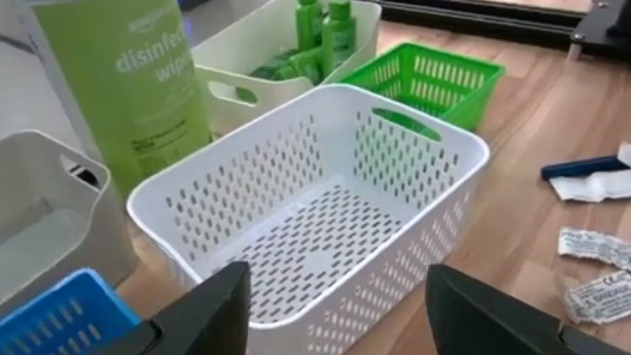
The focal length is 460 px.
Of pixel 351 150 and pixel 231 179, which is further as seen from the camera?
pixel 351 150

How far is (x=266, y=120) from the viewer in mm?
340

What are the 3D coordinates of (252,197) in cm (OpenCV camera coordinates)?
(-5.0, 1.6, 35.7)

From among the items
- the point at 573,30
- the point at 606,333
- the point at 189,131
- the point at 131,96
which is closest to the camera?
the point at 606,333

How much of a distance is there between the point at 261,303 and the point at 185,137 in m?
0.151

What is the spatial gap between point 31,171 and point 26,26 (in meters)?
0.133

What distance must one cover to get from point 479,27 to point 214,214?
479 millimetres

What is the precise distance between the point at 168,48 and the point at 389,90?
24.8cm

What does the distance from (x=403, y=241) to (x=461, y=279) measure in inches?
5.96

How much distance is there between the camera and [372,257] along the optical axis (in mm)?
224

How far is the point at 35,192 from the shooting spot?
0.388 metres

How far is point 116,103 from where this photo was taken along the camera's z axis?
0.325 meters

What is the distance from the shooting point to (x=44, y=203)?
1.300ft

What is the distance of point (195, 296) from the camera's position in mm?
83

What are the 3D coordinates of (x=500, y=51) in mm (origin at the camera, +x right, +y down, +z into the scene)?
(236, -160, 603)

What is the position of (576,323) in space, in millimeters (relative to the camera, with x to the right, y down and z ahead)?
(166, 93, 289)

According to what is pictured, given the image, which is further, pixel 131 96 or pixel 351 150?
pixel 351 150

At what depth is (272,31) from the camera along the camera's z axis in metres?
0.554

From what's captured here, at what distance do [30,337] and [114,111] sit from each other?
0.530ft

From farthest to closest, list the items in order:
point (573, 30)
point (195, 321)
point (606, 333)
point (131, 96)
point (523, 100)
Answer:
point (573, 30), point (523, 100), point (131, 96), point (606, 333), point (195, 321)

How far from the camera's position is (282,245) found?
14.07 inches

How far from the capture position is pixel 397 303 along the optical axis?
0.295m

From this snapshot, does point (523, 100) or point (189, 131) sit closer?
point (189, 131)
